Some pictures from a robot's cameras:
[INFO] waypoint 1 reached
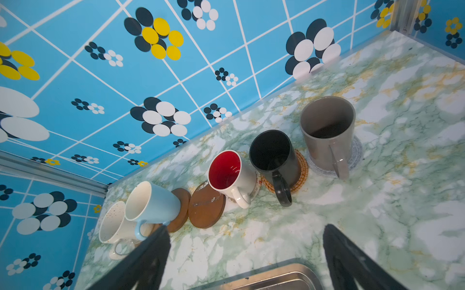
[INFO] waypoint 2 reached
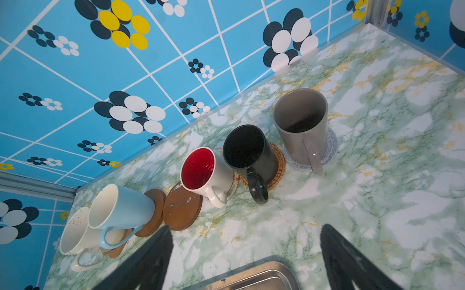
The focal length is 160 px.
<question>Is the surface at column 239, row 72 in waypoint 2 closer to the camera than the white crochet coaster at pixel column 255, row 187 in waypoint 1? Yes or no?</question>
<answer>no</answer>
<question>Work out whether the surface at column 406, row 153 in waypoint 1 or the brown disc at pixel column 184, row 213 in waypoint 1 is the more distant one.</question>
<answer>the brown disc at pixel column 184, row 213 in waypoint 1</answer>
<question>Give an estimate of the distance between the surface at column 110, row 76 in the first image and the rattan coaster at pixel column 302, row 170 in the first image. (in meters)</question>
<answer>0.527 metres</answer>
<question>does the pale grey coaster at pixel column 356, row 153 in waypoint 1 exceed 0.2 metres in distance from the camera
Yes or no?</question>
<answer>yes</answer>
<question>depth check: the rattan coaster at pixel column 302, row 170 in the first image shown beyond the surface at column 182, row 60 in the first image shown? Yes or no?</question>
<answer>no</answer>
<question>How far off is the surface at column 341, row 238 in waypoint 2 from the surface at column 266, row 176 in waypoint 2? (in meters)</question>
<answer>0.233 metres</answer>
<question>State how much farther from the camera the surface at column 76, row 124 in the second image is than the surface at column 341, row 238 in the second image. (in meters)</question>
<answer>0.400 metres</answer>
